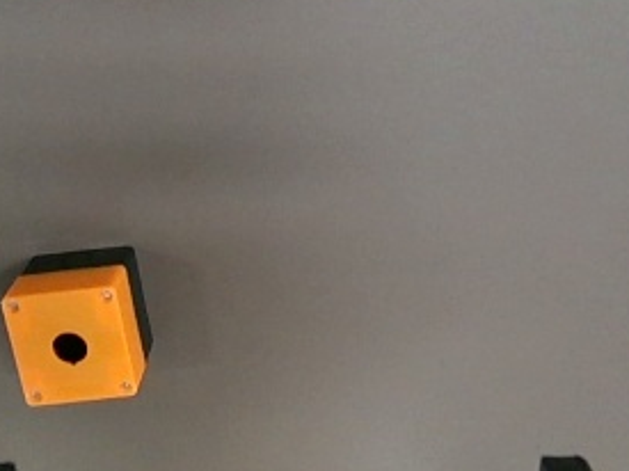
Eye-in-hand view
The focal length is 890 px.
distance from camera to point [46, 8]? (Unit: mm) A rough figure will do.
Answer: ~543 mm
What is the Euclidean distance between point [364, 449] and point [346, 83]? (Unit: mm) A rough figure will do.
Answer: ~279 mm
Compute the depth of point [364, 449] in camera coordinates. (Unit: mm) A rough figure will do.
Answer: ~672 mm
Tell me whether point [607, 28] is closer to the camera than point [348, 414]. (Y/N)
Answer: Y
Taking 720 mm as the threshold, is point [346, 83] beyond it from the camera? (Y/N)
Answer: N
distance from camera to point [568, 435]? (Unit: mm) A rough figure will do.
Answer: ~667 mm
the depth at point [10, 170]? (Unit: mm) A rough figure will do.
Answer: ~586 mm
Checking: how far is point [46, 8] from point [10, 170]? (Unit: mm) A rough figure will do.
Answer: ~112 mm
